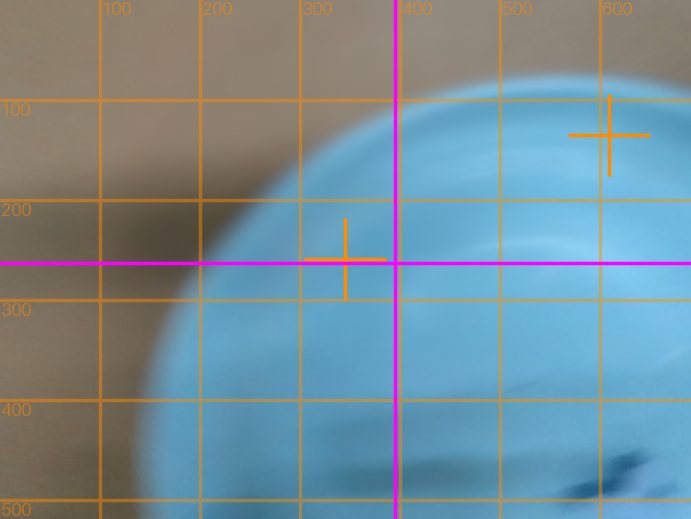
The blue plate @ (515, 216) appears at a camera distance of seventeen centimetres.
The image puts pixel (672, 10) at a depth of seventeen centimetres.
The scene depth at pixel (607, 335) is eighteen centimetres.
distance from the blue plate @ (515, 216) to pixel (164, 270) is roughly nine centimetres
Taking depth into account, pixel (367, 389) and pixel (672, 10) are twelve centimetres apart.
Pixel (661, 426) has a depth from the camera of eighteen centimetres.
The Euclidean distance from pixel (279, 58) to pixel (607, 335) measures eleven centimetres.
